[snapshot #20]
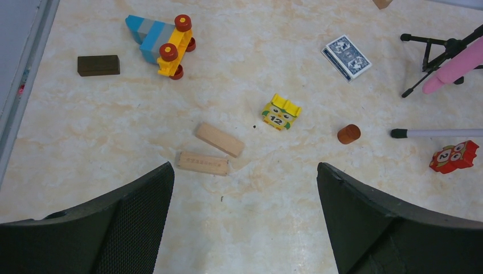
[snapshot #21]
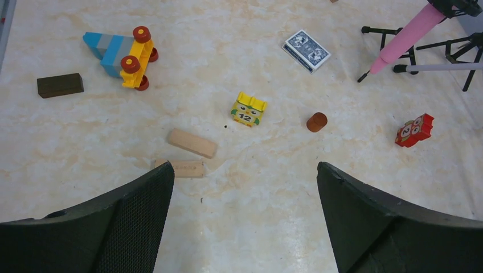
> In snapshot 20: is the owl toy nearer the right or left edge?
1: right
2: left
1
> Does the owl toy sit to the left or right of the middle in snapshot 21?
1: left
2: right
2
